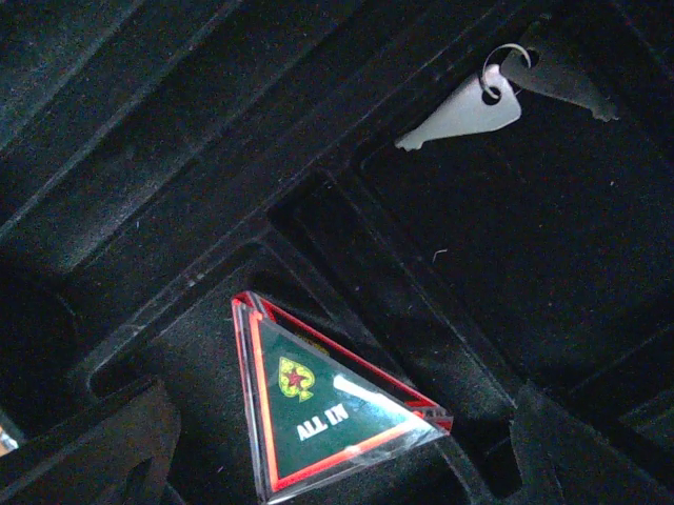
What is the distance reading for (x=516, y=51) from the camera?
0.373 ft

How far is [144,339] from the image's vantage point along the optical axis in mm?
137

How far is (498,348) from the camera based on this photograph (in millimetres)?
124

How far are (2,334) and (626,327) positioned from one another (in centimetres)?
19.7

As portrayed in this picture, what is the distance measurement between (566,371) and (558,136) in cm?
7.0

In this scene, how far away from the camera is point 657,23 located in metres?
0.10

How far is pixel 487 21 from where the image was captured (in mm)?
111

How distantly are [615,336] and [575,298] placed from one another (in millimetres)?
16

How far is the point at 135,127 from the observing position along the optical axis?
0.424ft

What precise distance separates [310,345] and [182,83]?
89 millimetres

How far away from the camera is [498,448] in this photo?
127 millimetres

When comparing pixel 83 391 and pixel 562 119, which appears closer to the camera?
pixel 562 119

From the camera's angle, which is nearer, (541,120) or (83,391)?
(541,120)

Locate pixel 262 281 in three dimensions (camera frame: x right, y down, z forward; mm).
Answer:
(-24, 9, 131)

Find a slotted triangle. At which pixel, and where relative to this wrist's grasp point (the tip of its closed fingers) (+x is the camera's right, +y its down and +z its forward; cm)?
(325,421), offset (-0.5, 1.7, 2.8)

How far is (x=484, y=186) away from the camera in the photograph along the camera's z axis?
0.12 metres

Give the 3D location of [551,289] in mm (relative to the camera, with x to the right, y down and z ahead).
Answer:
(63, 11, 121)
